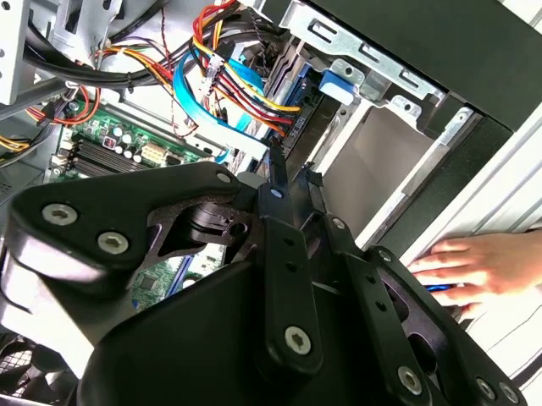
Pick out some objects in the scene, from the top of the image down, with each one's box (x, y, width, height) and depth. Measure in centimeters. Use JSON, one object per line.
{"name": "black cable", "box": [109, 0, 61, 43], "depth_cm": 27.8}
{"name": "multicolored wire bundle", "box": [192, 0, 108, 136], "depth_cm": 15.8}
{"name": "black cable", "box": [25, 5, 213, 77], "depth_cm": 19.1}
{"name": "black cable", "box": [24, 24, 256, 66], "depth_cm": 22.6}
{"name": "blue flat cable", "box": [174, 55, 93, 94], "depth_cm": 15.3}
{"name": "multicolored wire bundle", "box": [27, 86, 74, 39], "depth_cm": 26.7}
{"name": "black cable", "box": [0, 90, 75, 78], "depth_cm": 30.6}
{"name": "green motherboard", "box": [50, 110, 158, 201], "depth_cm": 31.4}

